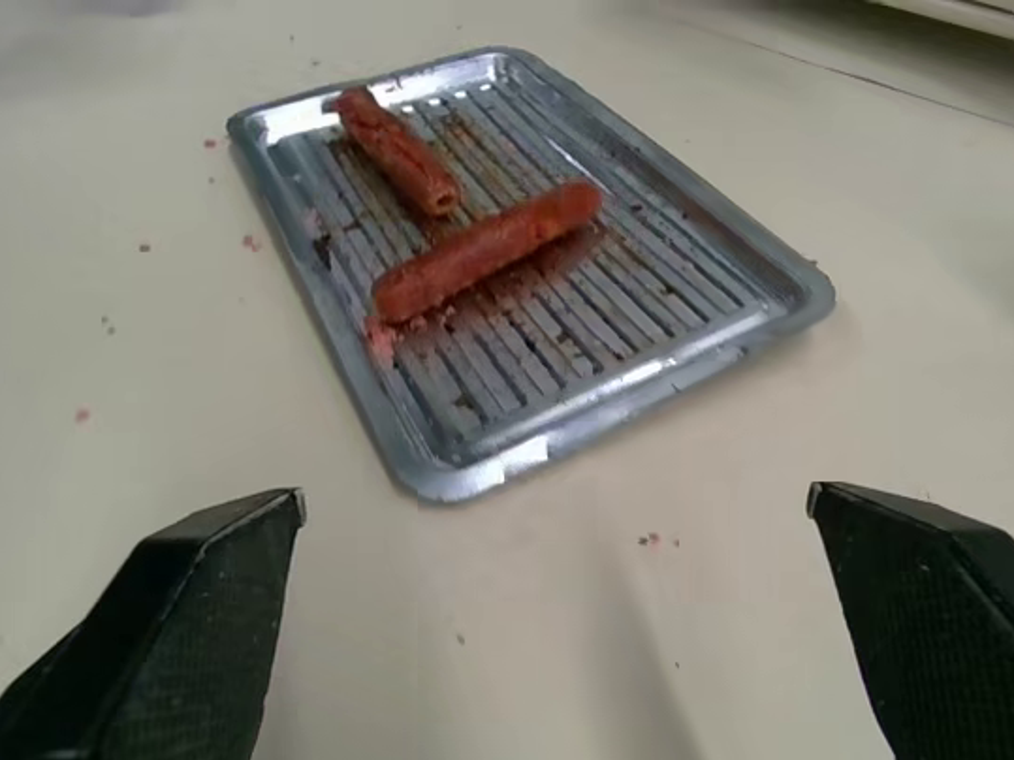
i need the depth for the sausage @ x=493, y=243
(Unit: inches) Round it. It's 10 inches away.
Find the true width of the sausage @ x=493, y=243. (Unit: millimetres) Around 17 millimetres, I'd say.
